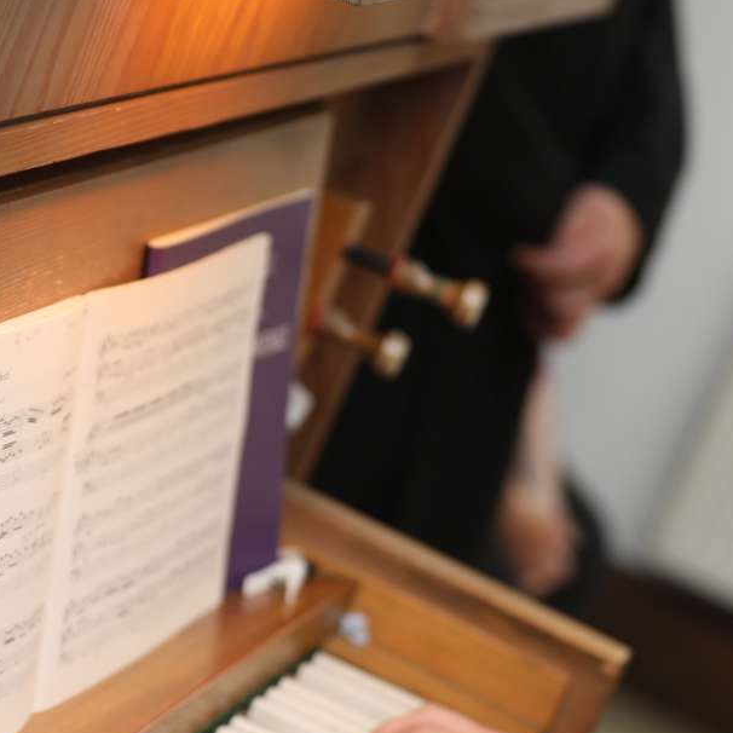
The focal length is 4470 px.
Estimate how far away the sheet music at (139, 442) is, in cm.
239.5
